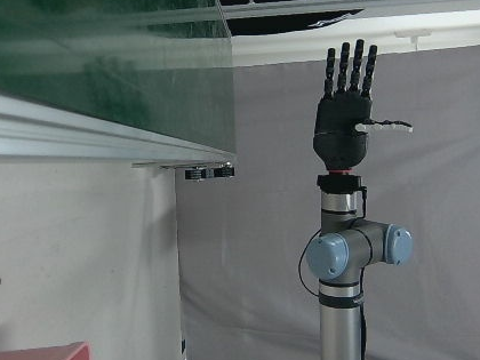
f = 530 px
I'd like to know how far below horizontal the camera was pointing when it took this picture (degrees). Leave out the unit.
4
